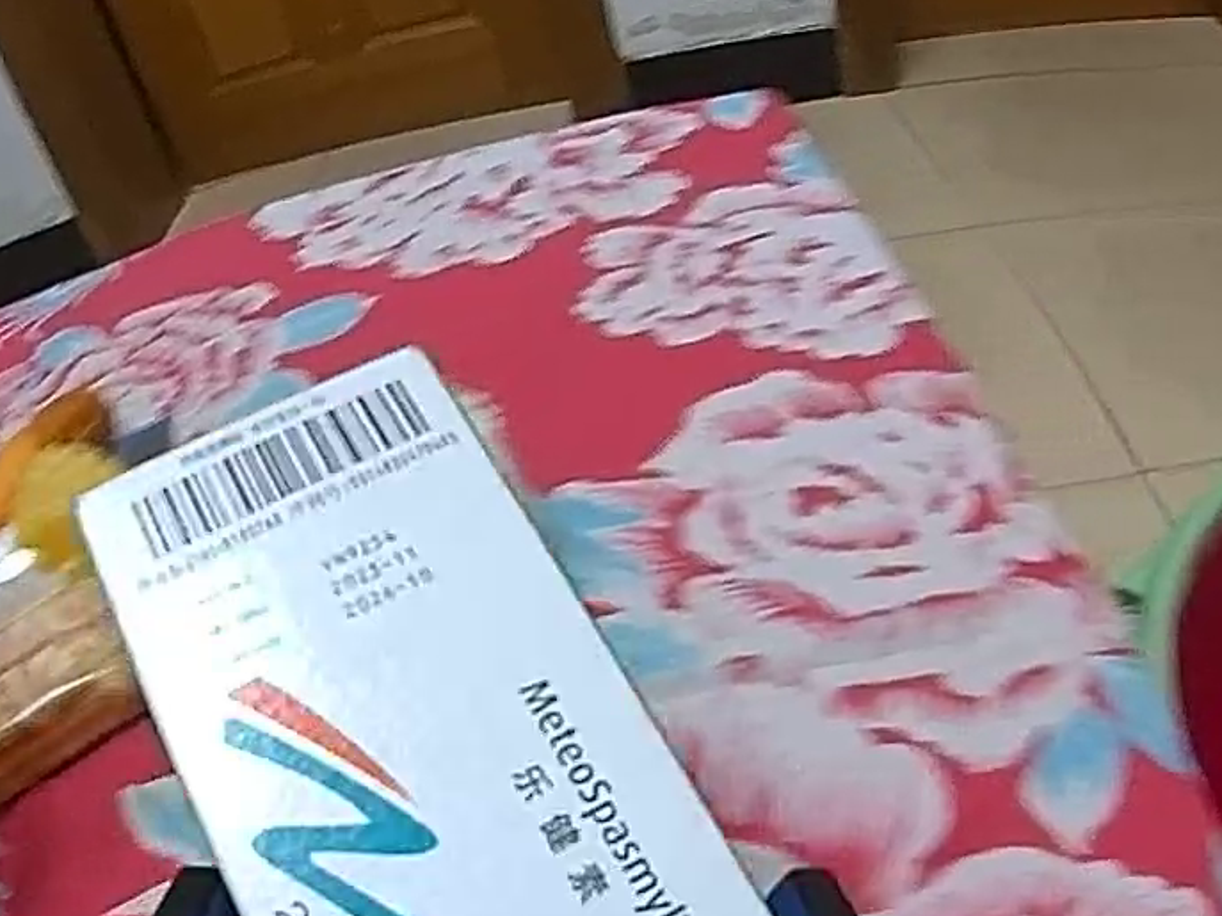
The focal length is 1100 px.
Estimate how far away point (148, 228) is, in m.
1.891
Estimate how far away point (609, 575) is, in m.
0.251
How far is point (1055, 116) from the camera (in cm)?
142.2
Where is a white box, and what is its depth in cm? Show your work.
Location: (481, 883)
Edges: (216, 853), (607, 649)
Size in pixels = √((607 − 216)² + (853 − 649)²) = 441 px
Real size ≈ 4.7 cm
Distance = focal length × real size / size in pixels = 1100 × 4.7 / 441 = 11.7 cm
